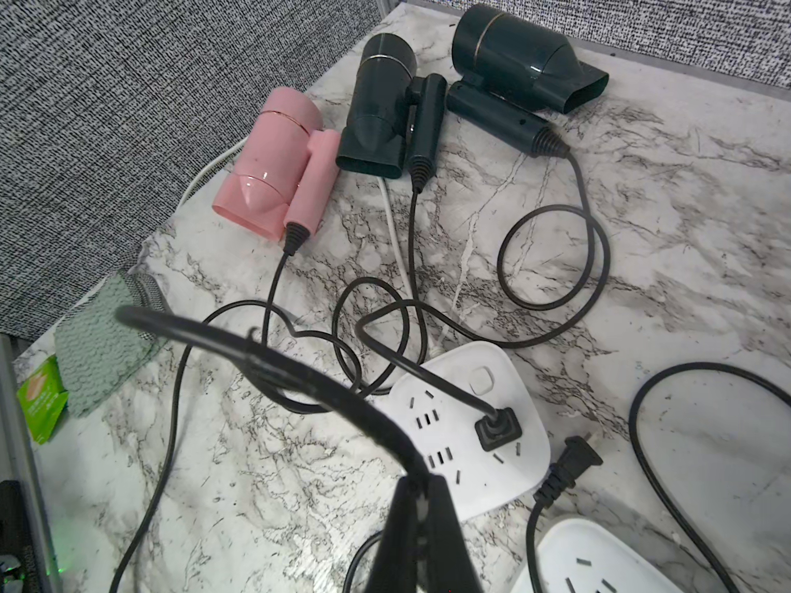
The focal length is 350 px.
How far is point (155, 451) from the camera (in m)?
0.32
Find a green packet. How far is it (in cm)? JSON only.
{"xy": [40, 394], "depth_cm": 36.9}
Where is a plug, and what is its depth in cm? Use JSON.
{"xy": [579, 456], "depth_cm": 21.8}
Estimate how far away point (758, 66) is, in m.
0.34
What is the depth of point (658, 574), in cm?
18.2
